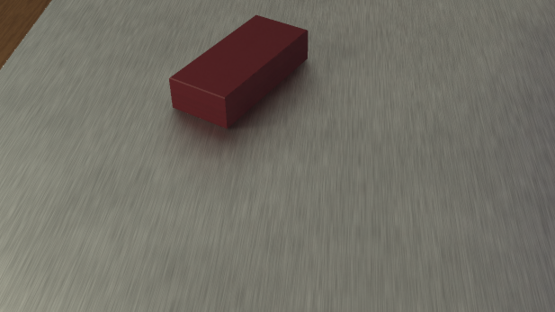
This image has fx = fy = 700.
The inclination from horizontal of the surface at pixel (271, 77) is 90 degrees.
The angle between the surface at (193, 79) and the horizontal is 0 degrees.
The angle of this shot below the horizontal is 39 degrees.
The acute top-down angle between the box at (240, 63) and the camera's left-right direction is 57 degrees.
